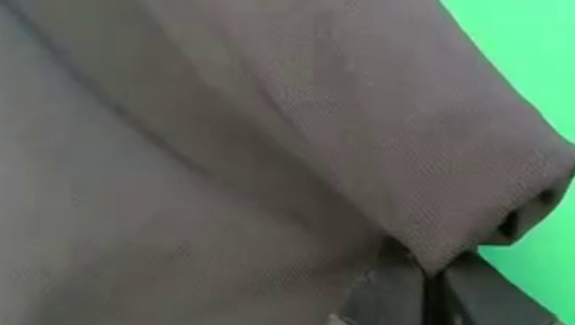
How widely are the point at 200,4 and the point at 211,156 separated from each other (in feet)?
0.100

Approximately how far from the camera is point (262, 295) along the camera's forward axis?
12.5 centimetres

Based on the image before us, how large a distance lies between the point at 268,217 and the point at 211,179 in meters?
0.015

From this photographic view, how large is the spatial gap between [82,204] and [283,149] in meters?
0.043

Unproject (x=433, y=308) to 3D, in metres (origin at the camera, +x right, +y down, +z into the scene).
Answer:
(0.021, 0.021, 0.086)

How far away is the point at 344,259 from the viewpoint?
0.121 meters

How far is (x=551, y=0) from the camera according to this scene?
0.139 m

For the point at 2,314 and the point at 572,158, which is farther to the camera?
the point at 2,314

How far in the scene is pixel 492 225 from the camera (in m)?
0.094

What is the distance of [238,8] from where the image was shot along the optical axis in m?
0.117

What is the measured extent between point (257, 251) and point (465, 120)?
50 mm

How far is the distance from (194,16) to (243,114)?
0.021 metres

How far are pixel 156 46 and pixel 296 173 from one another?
0.039m

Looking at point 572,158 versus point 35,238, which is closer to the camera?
point 572,158

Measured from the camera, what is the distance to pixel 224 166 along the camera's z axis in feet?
0.421

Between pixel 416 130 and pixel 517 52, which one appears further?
pixel 517 52

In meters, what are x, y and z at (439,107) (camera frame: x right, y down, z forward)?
(0.026, -0.009, 0.101)

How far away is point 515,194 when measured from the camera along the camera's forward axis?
94 mm

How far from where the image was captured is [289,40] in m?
0.113

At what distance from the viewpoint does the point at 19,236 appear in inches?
5.15

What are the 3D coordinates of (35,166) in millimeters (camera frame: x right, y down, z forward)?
(-52, 1, 133)
